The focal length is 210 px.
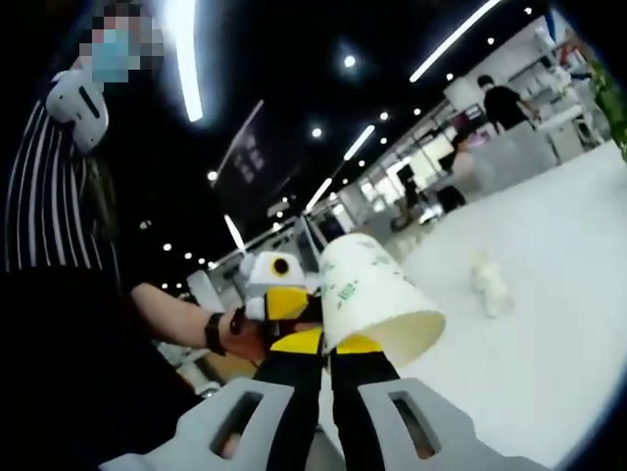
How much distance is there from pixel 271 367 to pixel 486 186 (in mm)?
1320

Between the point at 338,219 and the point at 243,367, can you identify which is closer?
the point at 243,367

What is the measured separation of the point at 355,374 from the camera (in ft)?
0.222

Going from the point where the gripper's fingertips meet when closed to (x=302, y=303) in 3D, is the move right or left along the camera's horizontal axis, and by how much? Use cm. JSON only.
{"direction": "left", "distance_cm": 2.7}

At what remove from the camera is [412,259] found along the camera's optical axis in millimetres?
858

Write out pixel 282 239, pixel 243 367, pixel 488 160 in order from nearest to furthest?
1. pixel 488 160
2. pixel 243 367
3. pixel 282 239

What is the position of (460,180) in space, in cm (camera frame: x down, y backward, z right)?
(-64.4, -185.2, 148.8)

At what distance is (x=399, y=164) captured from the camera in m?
5.261

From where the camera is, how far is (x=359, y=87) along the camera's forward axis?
283.3 cm

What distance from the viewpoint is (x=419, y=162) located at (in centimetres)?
497.9

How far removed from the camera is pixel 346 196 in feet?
19.253

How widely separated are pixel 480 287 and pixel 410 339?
0.983 feet

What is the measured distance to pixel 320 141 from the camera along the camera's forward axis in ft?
13.151

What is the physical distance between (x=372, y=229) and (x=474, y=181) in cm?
399.6

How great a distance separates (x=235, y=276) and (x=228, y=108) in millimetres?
5028

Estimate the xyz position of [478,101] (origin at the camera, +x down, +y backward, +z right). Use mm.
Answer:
(-3034, -2854, 3400)

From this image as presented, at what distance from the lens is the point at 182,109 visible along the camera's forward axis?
1564 millimetres

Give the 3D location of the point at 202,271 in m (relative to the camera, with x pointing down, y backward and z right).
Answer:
(0.990, -5.565, -3.757)

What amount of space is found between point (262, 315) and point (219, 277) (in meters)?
6.461

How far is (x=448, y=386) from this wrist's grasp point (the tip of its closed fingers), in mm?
251

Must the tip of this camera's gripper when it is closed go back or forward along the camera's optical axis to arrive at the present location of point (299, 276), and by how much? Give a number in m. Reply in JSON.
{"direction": "forward", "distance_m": 0.144}

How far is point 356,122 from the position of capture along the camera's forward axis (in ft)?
12.527

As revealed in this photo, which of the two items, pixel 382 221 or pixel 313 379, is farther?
pixel 382 221

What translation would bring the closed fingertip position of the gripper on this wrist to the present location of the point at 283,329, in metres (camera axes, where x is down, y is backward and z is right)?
(0.054, -0.105, -0.061)

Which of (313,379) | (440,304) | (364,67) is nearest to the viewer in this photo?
(313,379)

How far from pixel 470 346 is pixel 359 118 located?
14.401ft

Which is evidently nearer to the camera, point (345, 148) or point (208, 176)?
point (208, 176)
